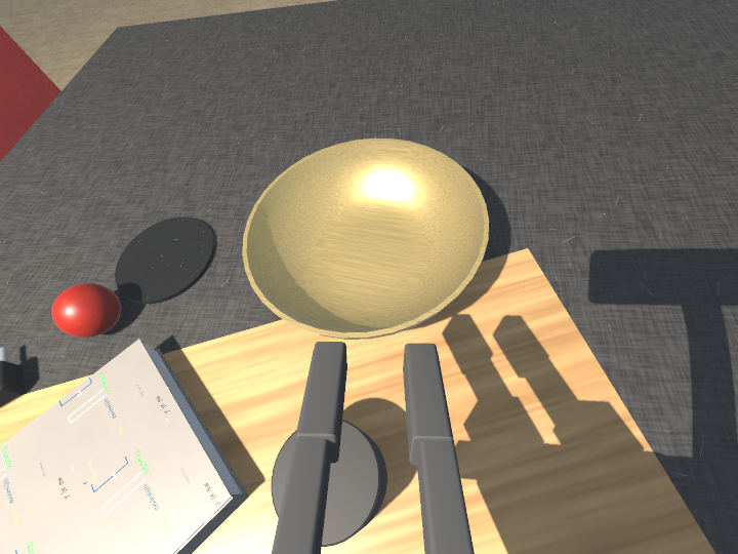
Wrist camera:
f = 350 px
Query: From the camera, how far is the coaster at pixel (165,260)? Answer in centimetres. No need to be exact.
Result: Approx. 29 cm.
Query: Give me the range from the camera to the bowl at pixel (365,238). Answer in centimetres. No need to be exact.
Result: Approx. 27 cm.
Query: What's the depth of the cylinder at pixel (345,484) in this frame? Answer in centimetres. No need to be exact.
Result: Approx. 16 cm.
Query: The ball at pixel (86,310): less than 40 cm from camera? Reply YES or NO.
Result: YES.
Query: The book at pixel (116,468) is less than 8 cm from camera, true? Reply YES or NO.
Result: NO.
Query: depth from camera for the spot at pixel (160,203)
Answer in centimetres. No need to be exact.
Result: Approx. 33 cm.
